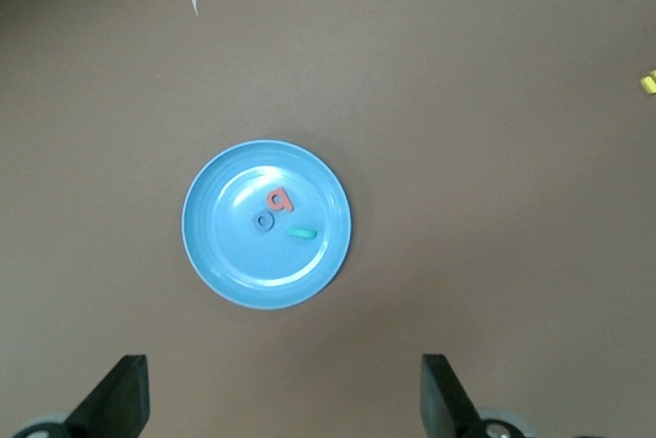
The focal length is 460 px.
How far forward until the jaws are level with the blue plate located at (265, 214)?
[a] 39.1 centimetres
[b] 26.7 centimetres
[a] 39.1 centimetres
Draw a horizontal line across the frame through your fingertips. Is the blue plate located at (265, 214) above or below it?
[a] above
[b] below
[a] above
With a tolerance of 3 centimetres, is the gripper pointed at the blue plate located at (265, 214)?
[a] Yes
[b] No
[b] No
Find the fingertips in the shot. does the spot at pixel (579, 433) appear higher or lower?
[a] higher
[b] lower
[b] lower
